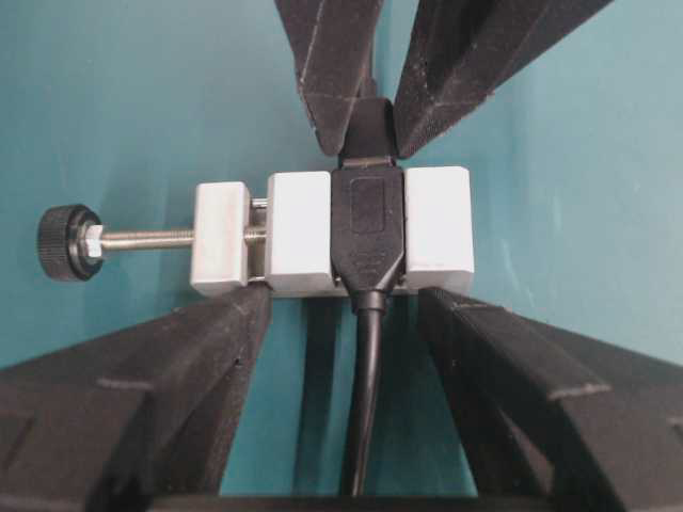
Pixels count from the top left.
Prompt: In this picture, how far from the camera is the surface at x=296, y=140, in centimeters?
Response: 18.4 centimeters

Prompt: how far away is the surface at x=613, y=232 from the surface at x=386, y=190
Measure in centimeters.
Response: 6.1 centimeters

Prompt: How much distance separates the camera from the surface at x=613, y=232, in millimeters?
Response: 166 millimeters

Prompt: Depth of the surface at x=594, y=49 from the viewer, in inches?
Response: 7.2 inches

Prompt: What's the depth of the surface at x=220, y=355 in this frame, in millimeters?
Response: 101 millimeters

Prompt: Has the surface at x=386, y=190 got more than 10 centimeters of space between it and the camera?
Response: yes

